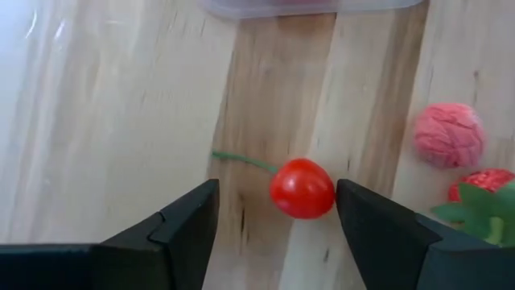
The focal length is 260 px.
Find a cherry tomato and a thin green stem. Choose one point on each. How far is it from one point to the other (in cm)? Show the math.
Cherry tomato: pixel (302, 194), depth ≈ 10.2 cm
Thin green stem: pixel (222, 155), depth ≈ 11.6 cm
Offset in the image plane ≈ 3.7 cm
Depth offset = 11.6 - 10.2 = 1.4 cm
Straight-line distance = sqrt(offset in the image plane^2 + depth offset^2) = sqrt(3.7^2 + 1.4^2) = 4.0 cm
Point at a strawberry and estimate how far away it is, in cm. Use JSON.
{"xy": [491, 178], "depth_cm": 10.3}
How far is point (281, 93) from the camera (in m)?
0.118
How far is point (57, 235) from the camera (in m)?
0.112
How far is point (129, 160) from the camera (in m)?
0.114
